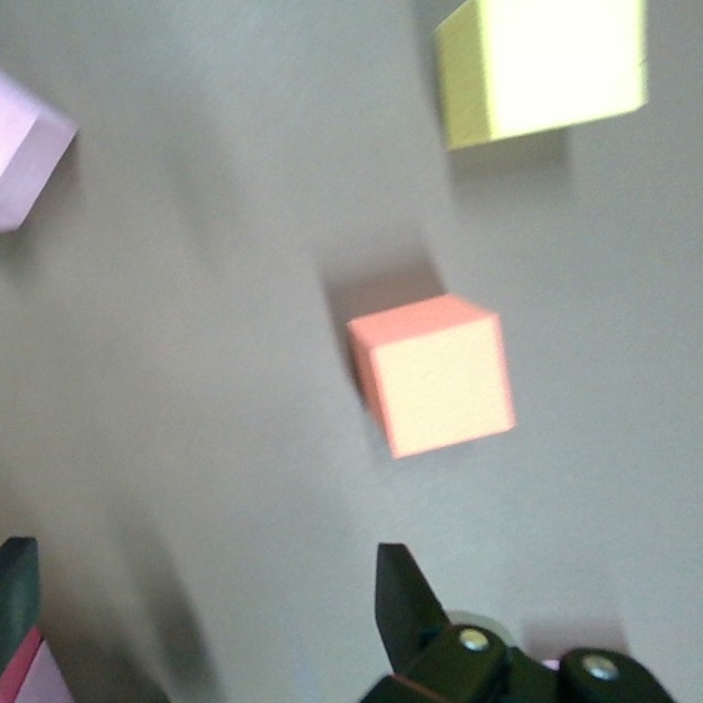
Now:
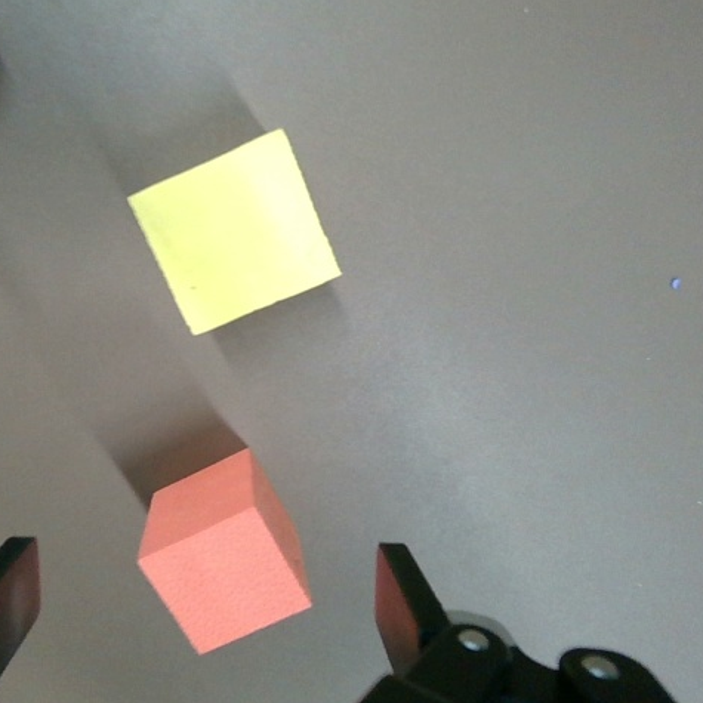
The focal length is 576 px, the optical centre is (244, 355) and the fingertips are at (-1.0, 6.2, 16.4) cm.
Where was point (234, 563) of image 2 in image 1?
[455, 369]
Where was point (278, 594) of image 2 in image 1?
[485, 410]
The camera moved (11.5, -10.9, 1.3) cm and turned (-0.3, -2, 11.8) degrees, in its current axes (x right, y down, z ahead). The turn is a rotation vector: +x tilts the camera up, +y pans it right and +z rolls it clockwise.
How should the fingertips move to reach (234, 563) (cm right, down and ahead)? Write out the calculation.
Same point in image 1: (455, 369)
Lens distortion: small
Without the rotation = (455, 369) rotated by (0.3, 2, -11.8) degrees = (476, 320)
Parallax in y = 320 - 563 = -243 px
Pixels from centre = 320 - 355 = -35 px
Depth = (focal length × move down - pixels from centre × move ahead) / parallax = (576 × (-10.9) - (-35) × 1.3) / (-243) = (-6278.4 - (-45.5)) / (-243) = -6232.9 / (-243) = 25.6 cm
Right of the camera = (x - centre x) × depth / focal length = (234 - 244) × 25.6 / 576 = -0.4 cm
Down from the camera = (y - centre y) × depth / focal length = (563 - 355) × 25.6 / 576 = 9.2 cm
Offset = (right, down, depth) - fingertips = (-0.4, 9.2, 25.6) - (-1.0, 6.2, 16.4) = (0.6, 3.0, 9.2) cm
Between the fingers? no
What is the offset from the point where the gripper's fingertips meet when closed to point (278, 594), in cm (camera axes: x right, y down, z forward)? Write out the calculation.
Same point in image 1: (485, 410)
Lens distortion: small
Without the rotation = (485, 410) rotated by (0.3, 2, -11.8) degrees = (515, 355)
Parallax in y = 355 - 594 = -239 px
Pixels from centre = 355 - 355 = 0 px
Depth = (focal length × move down - pixels from centre × move ahead) / parallax = (576 × (-10.9) - 0 × 1.3) / (-239) = (-6278.4 - 0) / (-239) = -6278.4 / (-239) = 26.3 cm
Right of the camera = (x - centre x) × depth / focal length = (278 - 244) × 26.3 / 576 = 1.6 cm
Down from the camera = (y - centre y) × depth / focal length = (594 - 355) × 26.3 / 576 = 10.9 cm
Offset = (right, down, depth) - fingertips = (1.6, 10.9, 26.3) - (-1.0, 6.2, 16.4) = (2.6, 4.7, 9.9) cm
Between the fingers? no
